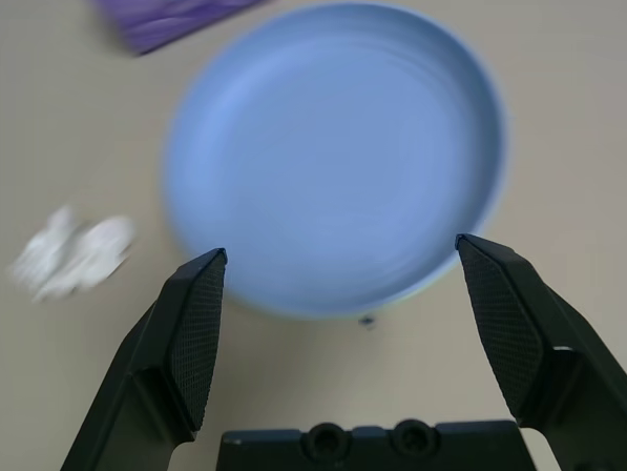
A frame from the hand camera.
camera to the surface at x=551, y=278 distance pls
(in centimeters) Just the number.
22.8
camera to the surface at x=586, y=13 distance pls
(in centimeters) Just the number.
28.0
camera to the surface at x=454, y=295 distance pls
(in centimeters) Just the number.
23.1
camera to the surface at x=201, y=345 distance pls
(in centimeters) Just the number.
10.0
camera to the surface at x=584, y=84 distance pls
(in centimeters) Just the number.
26.3
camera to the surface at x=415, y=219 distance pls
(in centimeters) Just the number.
24.1
